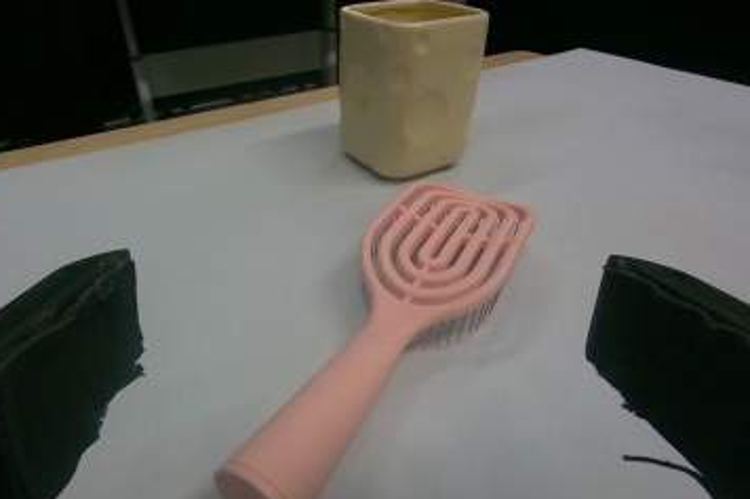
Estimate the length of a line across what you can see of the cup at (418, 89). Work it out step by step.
Real size ≈ 9.7 cm
Endpoints: (340, 89), (475, 89)
Size in pixels = 475 − 340 = 135 px
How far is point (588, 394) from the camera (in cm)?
19.7
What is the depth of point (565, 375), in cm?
20.5
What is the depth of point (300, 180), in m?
0.354
